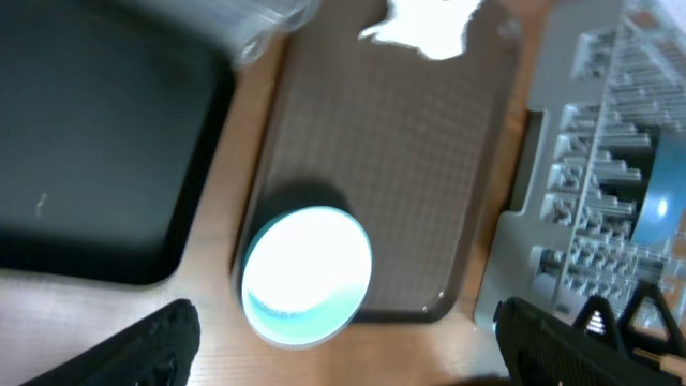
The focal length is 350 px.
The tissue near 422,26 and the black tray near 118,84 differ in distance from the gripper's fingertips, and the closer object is the black tray.
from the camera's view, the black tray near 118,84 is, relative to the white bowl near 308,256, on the left.
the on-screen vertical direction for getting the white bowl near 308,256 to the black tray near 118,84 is up
